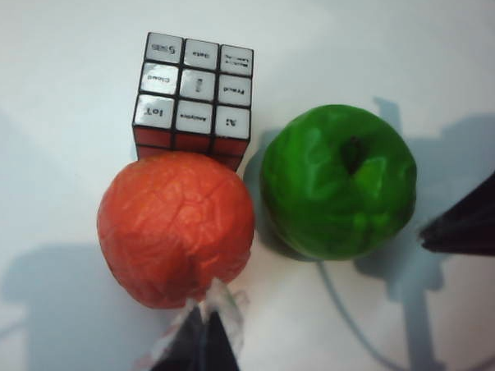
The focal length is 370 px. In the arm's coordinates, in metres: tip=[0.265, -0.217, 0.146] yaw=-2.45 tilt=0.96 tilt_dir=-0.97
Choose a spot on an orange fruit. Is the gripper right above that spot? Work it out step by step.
Orange fruit: at (176, 214)
Spot straight below the gripper: (192, 339)
Offset right in the image ≈ -0.010 m
Offset up in the image ≈ 0.042 m
Image right, in the arm's axes = (cos(yaw), sin(yaw)) = (cos(-2.45), sin(-2.45)) = (-0.770, -0.638)
Image up, in the arm's axes = (-sin(yaw), cos(yaw)) = (0.638, -0.770)
Move = offset right · image right + offset up · image up = -0.010 · (-0.770, -0.638) + 0.042 · (0.638, -0.770) = (0.034, -0.026) m
Goal = tip + move = (0.265, -0.217) + (0.034, -0.026) = (0.299, -0.243) m
Distance to move = √(0.034² + (-0.026)²) = 0.043 m
Lined up (within 0.02 m)? 0.043 ≥ 0.02, so no
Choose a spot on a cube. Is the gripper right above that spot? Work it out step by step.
Cube: at (194, 91)
Spot straight below the gripper: (192, 339)
Offset right in the image ≈ -0.009 m
Offset up in the image ≈ 0.110 m
Image right, in the arm's axes = (cos(yaw), sin(yaw)) = (cos(-2.45), sin(-2.45)) = (-0.770, -0.638)
Image up, in the arm's axes = (-sin(yaw), cos(yaw)) = (0.638, -0.770)
Move = offset right · image right + offset up · image up = -0.009 · (-0.770, -0.638) + 0.110 · (0.638, -0.770) = (0.077, -0.079) m
Goal = tip + move = (0.265, -0.217) + (0.077, -0.079) = (0.342, -0.296) m
Distance to move = √(0.077² + (-0.079)²) = 0.110 m
Lined up (within 0.02 m)? 0.110 ≥ 0.02, so no
